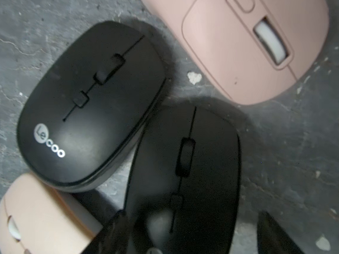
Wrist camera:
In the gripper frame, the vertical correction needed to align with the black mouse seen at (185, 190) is 1 cm up.
